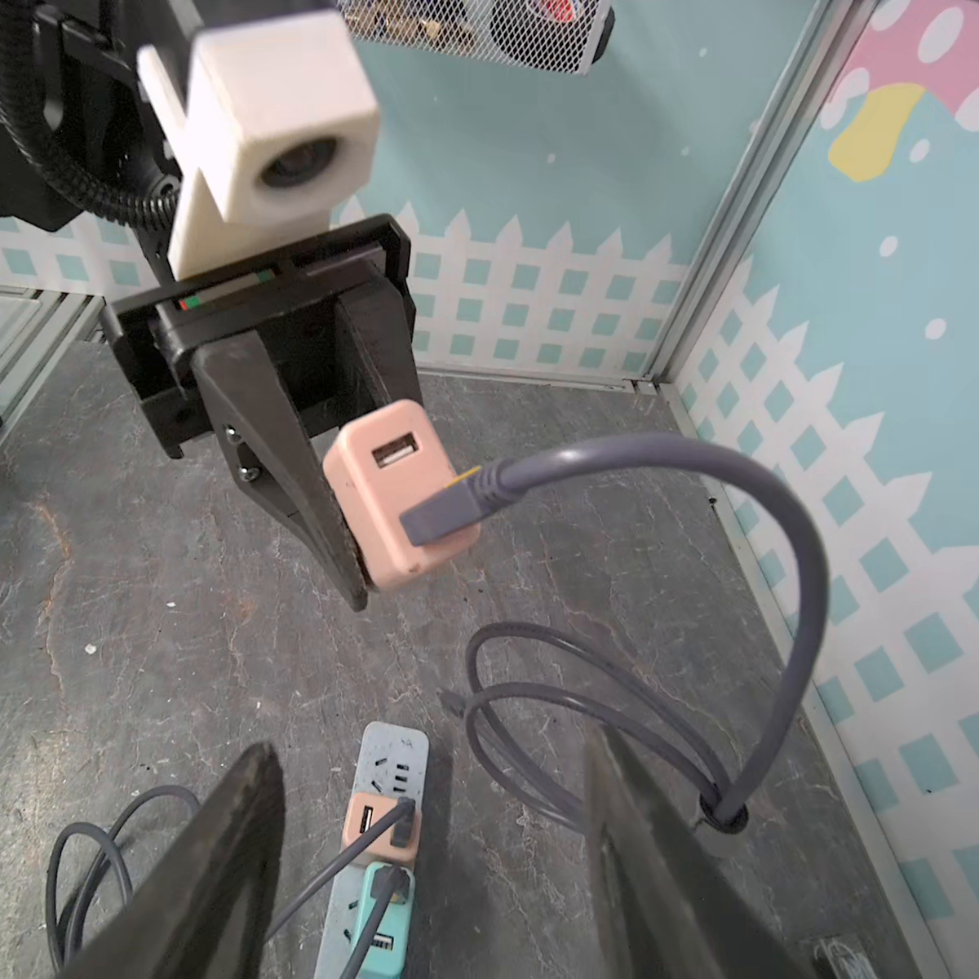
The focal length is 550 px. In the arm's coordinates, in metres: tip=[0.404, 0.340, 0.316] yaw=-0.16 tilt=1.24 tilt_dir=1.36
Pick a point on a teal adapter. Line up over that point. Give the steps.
Teal adapter: at (392, 925)
Going straight down, the gripper lands at: (348, 948)
Gap right in the image ≈ 0.020 m
Gap up in the image ≈ 0.009 m
Image right, in the arm's axes = (cos(yaw), sin(yaw)) = (cos(-0.16), sin(-0.16)) = (0.987, -0.159)
Image up, in the arm's axes = (-sin(yaw), cos(yaw)) = (0.159, 0.987)
Move = gap right × image right + gap up × image up = 0.020 × (0.987, -0.159) + 0.009 × (0.159, 0.987) = (0.021, 0.006) m
Goal = tip + move = (0.404, 0.340) + (0.021, 0.006) = (0.425, 0.346) m
Length of the move = √(0.021² + 0.006²) = 0.022 m
Lined up to begin with (within 0.02 m)? 0.022 ≥ 0.02, so no
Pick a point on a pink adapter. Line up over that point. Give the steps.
Pink adapter: at (381, 849)
Going straight down, the gripper lands at: (348, 948)
Gap right in the image ≈ 0.015 m
Gap up in the image ≈ 0.042 m
Image right, in the arm's axes = (cos(yaw), sin(yaw)) = (cos(-0.16), sin(-0.16)) = (0.987, -0.159)
Image up, in the arm's axes = (-sin(yaw), cos(yaw)) = (0.159, 0.987)
Move = gap right × image right + gap up × image up = 0.015 × (0.987, -0.159) + 0.042 × (0.159, 0.987) = (0.021, 0.039) m
Goal = tip + move = (0.404, 0.340) + (0.021, 0.039) = (0.425, 0.379) m
Length of the move = √(0.021² + 0.039²) = 0.044 m
Lined up to begin with (within 0.02 m)? 0.044 ≥ 0.02, so no
